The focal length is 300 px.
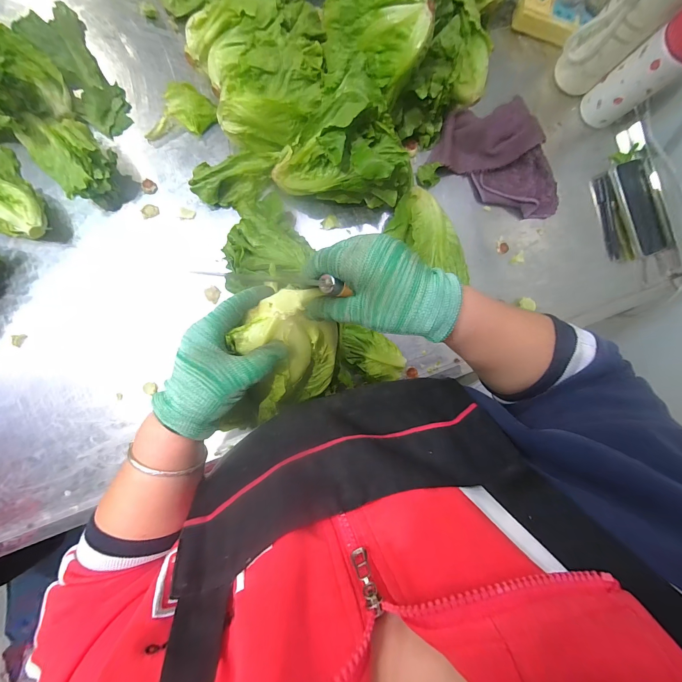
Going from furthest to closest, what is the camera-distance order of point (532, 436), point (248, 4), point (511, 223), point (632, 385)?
point (511, 223) > point (248, 4) > point (632, 385) > point (532, 436)

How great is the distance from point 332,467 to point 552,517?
0.134 m

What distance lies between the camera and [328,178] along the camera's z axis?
39.7cm

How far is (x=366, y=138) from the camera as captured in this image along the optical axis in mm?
378

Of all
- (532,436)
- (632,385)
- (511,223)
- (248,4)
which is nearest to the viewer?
(532,436)

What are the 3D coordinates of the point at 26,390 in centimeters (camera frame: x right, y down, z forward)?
(-43.5, 6.8, 42.1)

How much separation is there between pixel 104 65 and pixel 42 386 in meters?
0.458

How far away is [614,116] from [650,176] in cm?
13.9

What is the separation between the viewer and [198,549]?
205 mm

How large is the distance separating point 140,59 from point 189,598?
25.37 inches

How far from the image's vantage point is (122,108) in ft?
1.418

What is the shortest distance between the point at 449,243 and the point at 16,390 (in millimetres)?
656

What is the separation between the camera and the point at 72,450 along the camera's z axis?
0.422 m

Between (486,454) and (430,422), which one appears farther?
(430,422)

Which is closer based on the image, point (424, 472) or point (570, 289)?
point (424, 472)

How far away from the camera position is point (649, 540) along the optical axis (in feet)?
0.493

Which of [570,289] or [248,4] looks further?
[570,289]

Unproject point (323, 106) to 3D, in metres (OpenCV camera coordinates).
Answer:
(-0.021, -0.286, 0.371)

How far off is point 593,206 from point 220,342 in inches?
25.61

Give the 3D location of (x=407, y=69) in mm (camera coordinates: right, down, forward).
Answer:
(79, -319, 359)

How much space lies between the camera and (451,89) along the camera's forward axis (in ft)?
1.416

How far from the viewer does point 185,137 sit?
0.446 metres

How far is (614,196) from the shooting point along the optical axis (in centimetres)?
51.6
